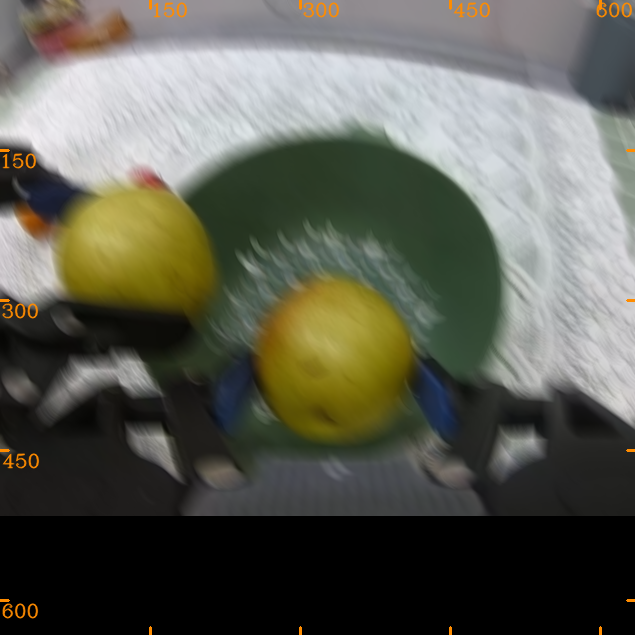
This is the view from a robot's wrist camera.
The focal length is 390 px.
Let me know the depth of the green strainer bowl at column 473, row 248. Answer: 207mm
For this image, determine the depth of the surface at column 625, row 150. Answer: 339mm
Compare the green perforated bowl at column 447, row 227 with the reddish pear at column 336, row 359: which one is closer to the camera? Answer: the reddish pear
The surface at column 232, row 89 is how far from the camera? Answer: 435mm
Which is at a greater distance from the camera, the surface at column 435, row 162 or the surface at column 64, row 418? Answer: the surface at column 435, row 162
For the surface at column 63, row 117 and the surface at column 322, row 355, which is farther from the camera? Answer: the surface at column 63, row 117
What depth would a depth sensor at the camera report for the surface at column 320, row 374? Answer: 113mm
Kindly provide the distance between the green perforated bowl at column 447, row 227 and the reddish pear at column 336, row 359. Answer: 141mm
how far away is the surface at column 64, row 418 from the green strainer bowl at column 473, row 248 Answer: 203mm
